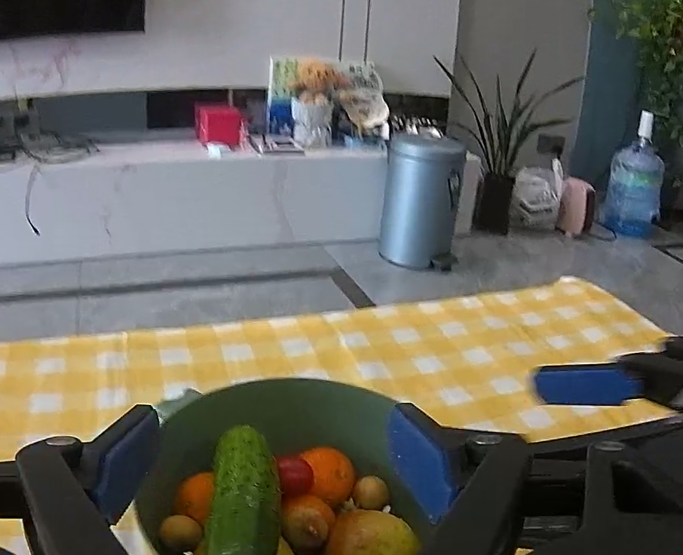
- Estimate how far from the lens the long white TV console at column 45, row 216 is.
A: 228.0 cm
B: 64.1 cm
C: 97.8 cm
D: 149.4 cm
- D
- Determine the additional camera distance of point column 123, row 228 over the green bowl at column 316, row 404.
A: 122.5 cm
B: 32.0 cm
C: 62.6 cm
D: 239.6 cm
- A
- How far does the cucumber at column 243, row 495 lie from the point of view of this shot?
A: 51.8 cm
B: 25.6 cm
- B
- How far is the red tomato at column 294, row 476 from me, looking through this camera?
A: 33.4 cm
B: 16.9 cm
C: 8.5 cm
- A
- Depth reading at the grey bin at column 422, row 200?
A: 109.9 cm
B: 70.7 cm
C: 170.6 cm
D: 45.6 cm
- C
- Find the depth of the yellow-red mango at column 373, row 540.
A: 46.4 cm
B: 18.1 cm
C: 29.0 cm
- C
- depth of point column 503, row 302 relative to point column 655, row 519, how much more
A: 41.3 cm
B: 98.8 cm
C: 63.8 cm
- C
